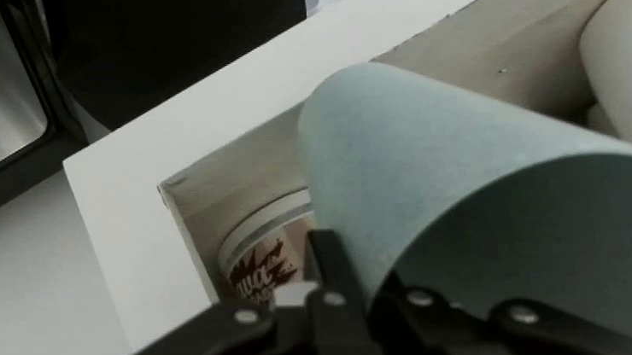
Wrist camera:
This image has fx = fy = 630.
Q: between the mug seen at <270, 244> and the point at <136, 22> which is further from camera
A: The point at <136, 22>
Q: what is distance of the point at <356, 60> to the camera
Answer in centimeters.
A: 28.0cm
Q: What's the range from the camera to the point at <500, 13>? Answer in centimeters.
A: 30.2cm
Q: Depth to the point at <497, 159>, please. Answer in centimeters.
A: 13.8cm
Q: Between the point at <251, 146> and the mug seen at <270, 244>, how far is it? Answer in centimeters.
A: 6.6cm
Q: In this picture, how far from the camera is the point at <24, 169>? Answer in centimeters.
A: 56.5cm
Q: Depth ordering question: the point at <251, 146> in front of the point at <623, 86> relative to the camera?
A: Yes
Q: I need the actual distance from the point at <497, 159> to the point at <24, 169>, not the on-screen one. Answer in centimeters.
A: 53.0cm
